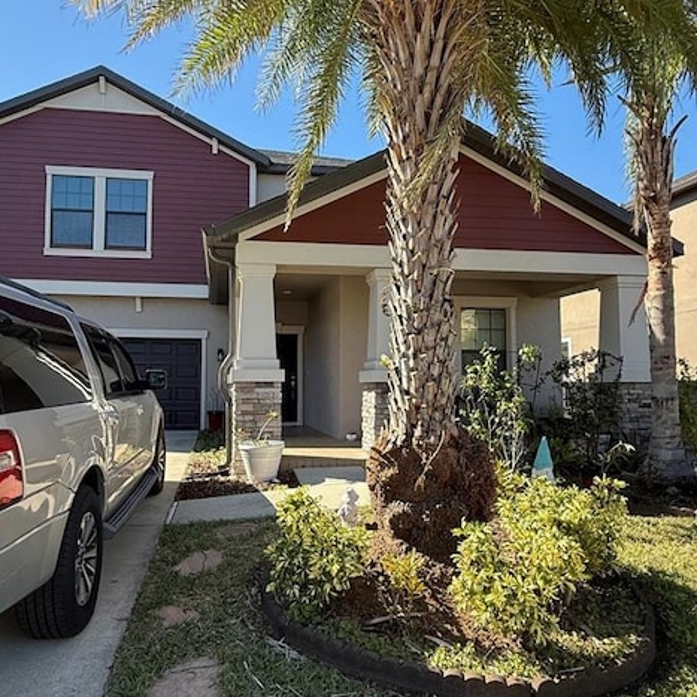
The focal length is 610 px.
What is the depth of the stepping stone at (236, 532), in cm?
600.8
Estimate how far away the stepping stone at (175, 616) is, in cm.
408.0
